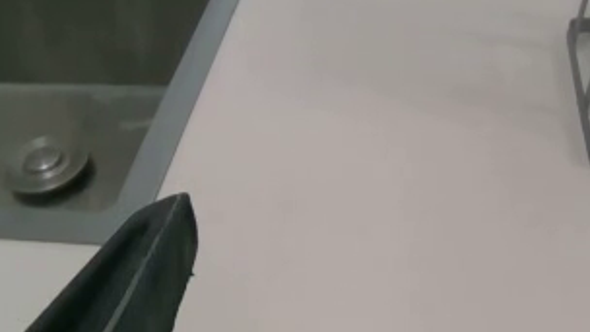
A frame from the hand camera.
farther of the spot at (313, 251) and the spot at (348, 6) ... the spot at (348, 6)
sensor-to-spot at (503, 179) distance ... 33 centimeters
the spot at (377, 216) depth from viewpoint ... 32 centimeters
depth offset the spot at (375, 12) relative to the spot at (540, 327) ... 20 centimeters
measured depth of the spot at (393, 175) ... 34 centimeters
distance between the spot at (313, 251) and the spot at (503, 179) ... 11 centimeters
